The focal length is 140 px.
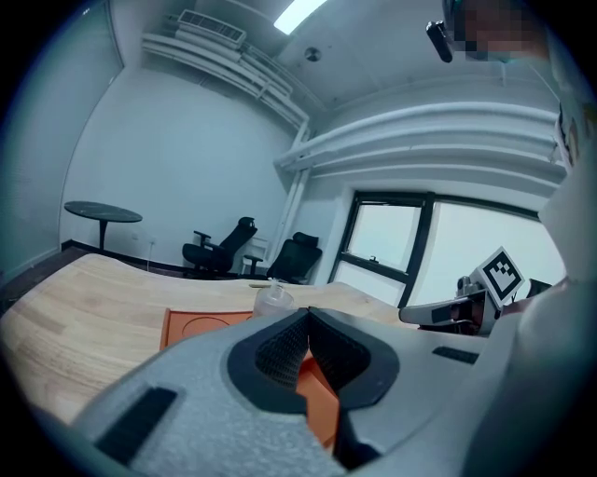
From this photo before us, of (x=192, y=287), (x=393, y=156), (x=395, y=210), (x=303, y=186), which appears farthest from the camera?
(x=303, y=186)

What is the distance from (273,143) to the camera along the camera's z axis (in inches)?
79.81

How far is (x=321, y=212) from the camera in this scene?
1.848 meters

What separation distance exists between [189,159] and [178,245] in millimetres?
1115

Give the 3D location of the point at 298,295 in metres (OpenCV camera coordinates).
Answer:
(-0.016, 0.253, 0.598)

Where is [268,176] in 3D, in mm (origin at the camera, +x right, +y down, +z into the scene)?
(-543, -984, 2090)

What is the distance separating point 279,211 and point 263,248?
66.1 centimetres

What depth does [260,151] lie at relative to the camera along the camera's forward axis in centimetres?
193.2

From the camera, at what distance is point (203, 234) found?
1631mm

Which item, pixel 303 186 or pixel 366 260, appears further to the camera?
pixel 303 186

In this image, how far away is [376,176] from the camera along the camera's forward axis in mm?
1366

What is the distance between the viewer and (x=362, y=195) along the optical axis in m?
1.728

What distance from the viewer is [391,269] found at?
1312 millimetres

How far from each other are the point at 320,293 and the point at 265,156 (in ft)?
7.080

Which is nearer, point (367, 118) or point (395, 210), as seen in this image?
point (367, 118)

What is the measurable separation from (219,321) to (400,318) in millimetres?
302

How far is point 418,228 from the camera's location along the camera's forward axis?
115.2 cm

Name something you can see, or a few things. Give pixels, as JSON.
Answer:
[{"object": "orange box", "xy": [321, 400]}]
